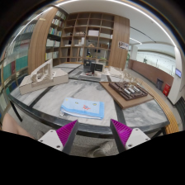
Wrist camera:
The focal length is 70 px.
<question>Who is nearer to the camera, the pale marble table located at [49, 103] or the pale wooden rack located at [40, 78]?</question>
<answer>The pale marble table.</answer>
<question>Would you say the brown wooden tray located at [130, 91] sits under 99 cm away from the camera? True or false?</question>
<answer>True.</answer>
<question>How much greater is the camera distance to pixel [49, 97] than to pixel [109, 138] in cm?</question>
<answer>16.7 cm.</answer>
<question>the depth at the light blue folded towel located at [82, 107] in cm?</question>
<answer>40.6 cm.</answer>
